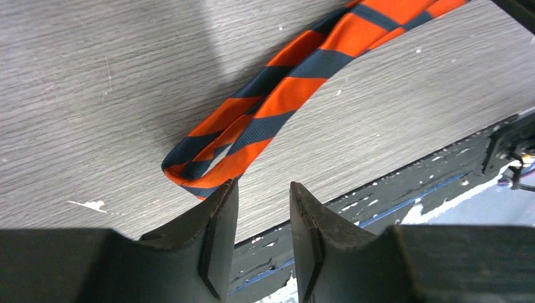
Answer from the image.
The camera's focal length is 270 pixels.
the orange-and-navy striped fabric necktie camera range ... 180mm
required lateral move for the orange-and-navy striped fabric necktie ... Left
